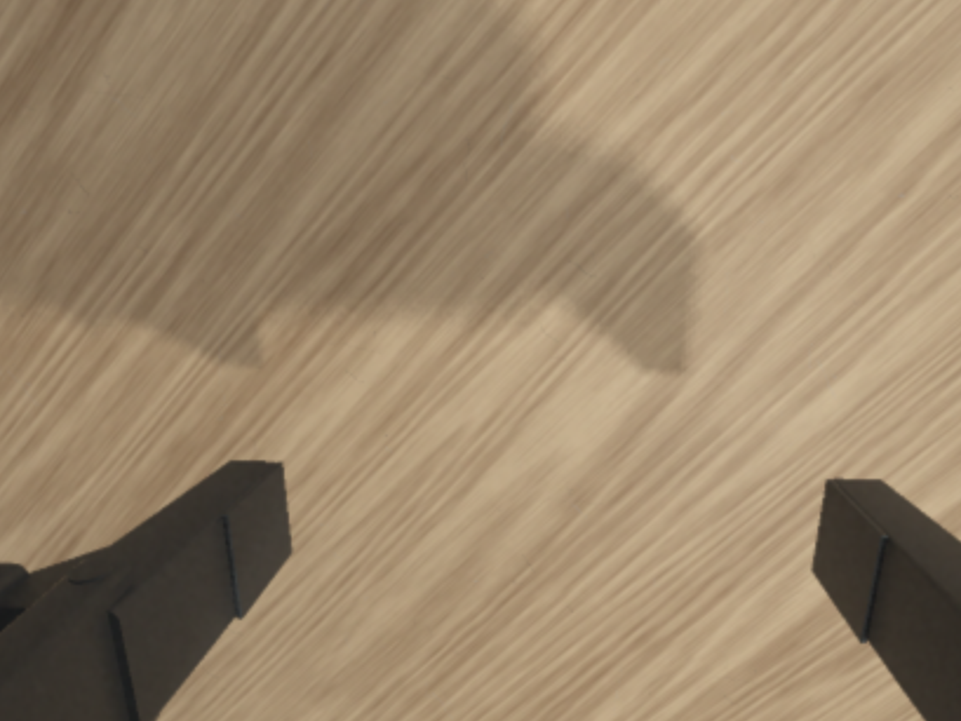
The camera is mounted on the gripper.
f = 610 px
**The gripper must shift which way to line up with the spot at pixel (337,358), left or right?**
left

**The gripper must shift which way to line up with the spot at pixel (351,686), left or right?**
left

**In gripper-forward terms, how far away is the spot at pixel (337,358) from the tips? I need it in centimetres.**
6.3 centimetres

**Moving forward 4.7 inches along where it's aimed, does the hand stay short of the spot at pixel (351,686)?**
no

